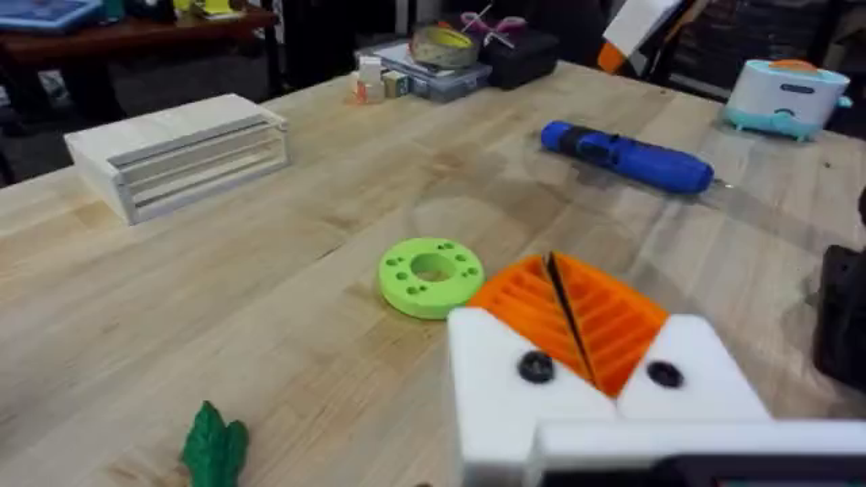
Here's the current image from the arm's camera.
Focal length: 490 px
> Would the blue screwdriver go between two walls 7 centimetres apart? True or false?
True
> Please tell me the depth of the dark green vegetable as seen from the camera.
Roughly 27.1 centimetres
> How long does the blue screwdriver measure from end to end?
Roughly 20.2 centimetres
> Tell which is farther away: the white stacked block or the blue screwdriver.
The blue screwdriver
